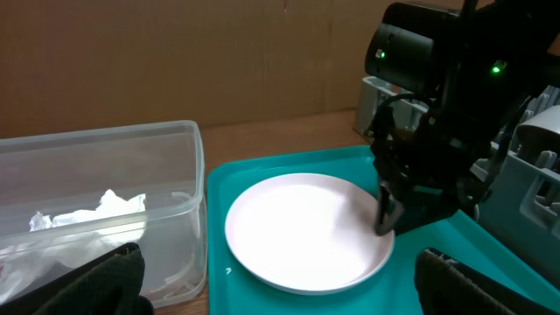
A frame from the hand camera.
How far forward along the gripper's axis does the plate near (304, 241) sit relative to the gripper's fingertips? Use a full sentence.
In the pointing direction, the distance still to close between the jaws and the plate near (304, 241) is 17.5cm.

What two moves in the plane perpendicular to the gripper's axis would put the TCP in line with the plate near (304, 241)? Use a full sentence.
Aligning the claw with the plate near (304, 241) in the tool frame takes 2.6cm right and 15.1cm down.

